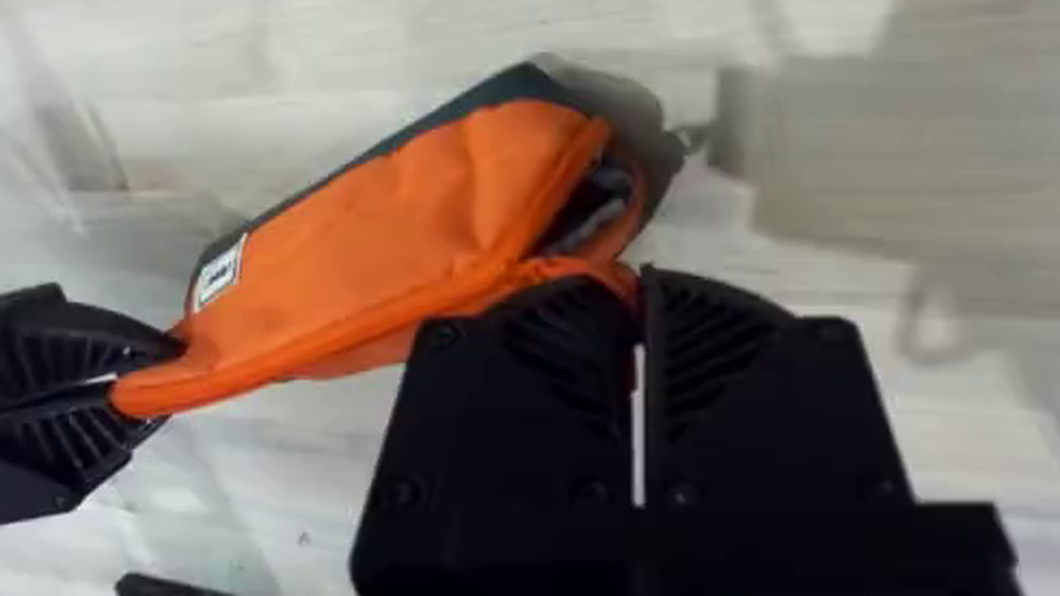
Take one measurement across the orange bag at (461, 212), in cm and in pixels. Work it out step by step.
True size ~ 20.8 cm
Edge pixels: (191, 289), (680, 151)
Size in the image = sqrt((680 - 191)**2 + (289 - 151)**2) = 508 px
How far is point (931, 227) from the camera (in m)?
0.276
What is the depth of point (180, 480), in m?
0.496
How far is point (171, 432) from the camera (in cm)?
47.8
